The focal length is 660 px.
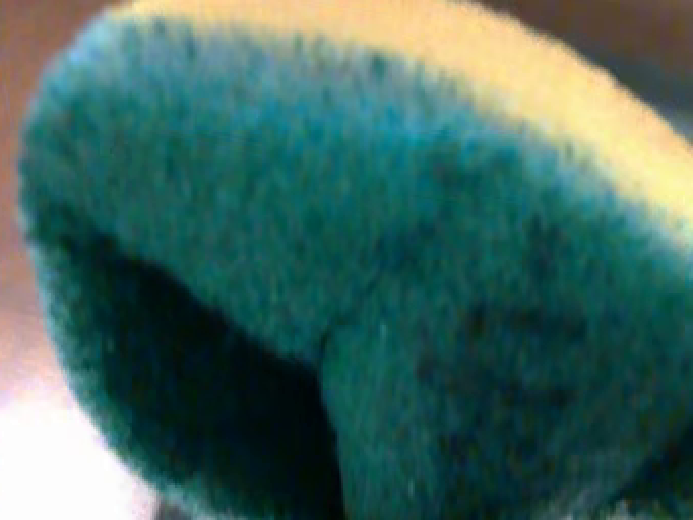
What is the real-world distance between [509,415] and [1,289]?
0.290m

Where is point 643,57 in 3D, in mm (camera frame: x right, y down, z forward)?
(114, -78, 243)

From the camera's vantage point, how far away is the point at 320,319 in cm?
6.7

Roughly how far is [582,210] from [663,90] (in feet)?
0.732

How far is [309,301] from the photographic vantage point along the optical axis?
0.215 ft

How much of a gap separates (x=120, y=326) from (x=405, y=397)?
30mm

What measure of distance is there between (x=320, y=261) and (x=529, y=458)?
0.028 meters

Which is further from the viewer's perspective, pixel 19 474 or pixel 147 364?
pixel 19 474

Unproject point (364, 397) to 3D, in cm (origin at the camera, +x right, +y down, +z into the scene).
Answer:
(0.2, 1.4, 6.7)

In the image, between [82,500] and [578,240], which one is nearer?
[578,240]

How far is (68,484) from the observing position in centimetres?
30.3

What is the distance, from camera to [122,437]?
7.5cm

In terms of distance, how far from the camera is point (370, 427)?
68 mm

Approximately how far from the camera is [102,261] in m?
0.065

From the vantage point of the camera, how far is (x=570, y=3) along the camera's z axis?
24.6 cm

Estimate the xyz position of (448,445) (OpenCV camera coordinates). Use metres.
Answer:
(0.010, 0.018, 0.065)

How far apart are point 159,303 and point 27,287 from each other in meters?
0.258

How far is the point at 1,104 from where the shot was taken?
29.4 centimetres

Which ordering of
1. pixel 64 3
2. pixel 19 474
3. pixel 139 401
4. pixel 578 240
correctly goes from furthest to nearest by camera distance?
pixel 19 474
pixel 64 3
pixel 139 401
pixel 578 240

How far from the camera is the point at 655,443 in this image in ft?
0.204

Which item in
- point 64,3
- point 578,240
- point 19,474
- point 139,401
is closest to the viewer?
point 578,240

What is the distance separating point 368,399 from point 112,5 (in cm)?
26.5

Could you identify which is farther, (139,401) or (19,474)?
(19,474)
